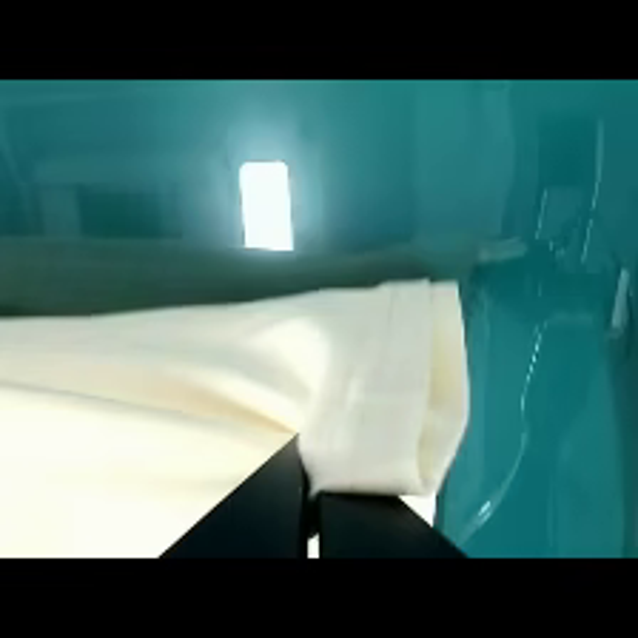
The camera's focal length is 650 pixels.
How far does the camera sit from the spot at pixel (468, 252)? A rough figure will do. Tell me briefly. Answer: Depth: 25 cm.
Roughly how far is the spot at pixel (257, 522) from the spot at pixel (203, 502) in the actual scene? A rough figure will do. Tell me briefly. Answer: Estimated: 14 cm.
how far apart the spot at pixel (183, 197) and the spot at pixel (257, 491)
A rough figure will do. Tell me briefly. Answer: Just about 16 cm.
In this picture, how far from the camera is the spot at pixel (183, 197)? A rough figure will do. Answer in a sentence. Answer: The spot at pixel (183, 197) sits about 25 cm away.
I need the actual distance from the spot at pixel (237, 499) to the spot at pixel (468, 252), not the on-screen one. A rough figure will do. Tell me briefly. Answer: Estimated: 16 cm.
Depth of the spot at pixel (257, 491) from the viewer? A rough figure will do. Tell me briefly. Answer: Roughly 13 cm.
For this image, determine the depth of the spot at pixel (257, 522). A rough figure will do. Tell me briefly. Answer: Approximately 12 cm.
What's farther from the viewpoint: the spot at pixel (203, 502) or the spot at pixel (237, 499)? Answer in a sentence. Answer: I think the spot at pixel (203, 502).
